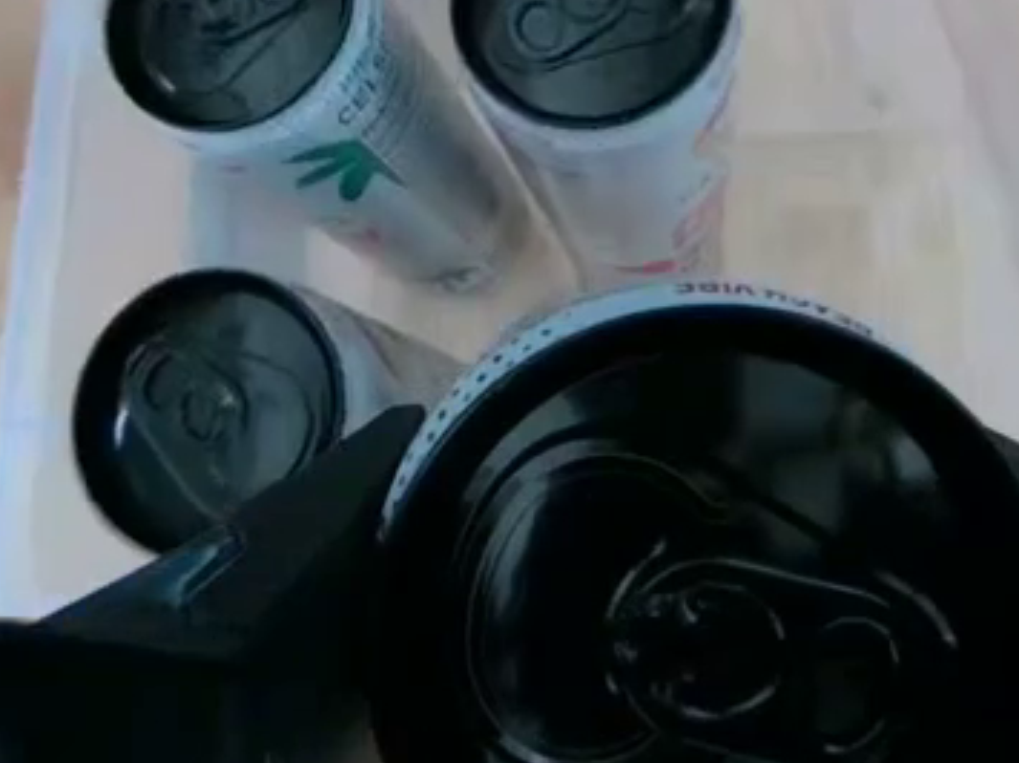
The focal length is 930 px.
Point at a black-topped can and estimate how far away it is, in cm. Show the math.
Pixel: (268, 55)
Opposite edges: (249, 174), (404, 20)
Apparent size = √((404 - 249)² + (174 - 20)²) = 218 px
Physical size ≈ 4.8 cm
Depth = focal length × physical size / apparent size = 930 × 4.8 / 218 = 20.5 cm
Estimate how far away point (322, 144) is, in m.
0.20
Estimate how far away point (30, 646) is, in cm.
4.3
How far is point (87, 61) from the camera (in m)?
0.38
